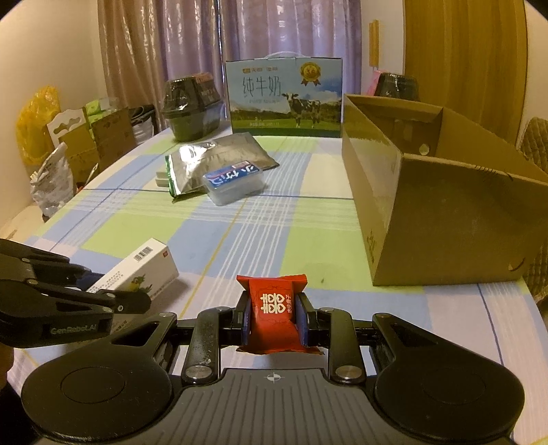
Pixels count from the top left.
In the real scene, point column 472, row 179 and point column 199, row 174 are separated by 36.7 cm, point to point.
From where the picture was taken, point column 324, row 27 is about 106.2 cm away.
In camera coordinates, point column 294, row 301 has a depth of 13.2 cm.
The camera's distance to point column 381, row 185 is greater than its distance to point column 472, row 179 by 5.9 cm.
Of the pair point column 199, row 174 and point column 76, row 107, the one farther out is point column 76, row 107.
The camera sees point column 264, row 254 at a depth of 27.7 cm.
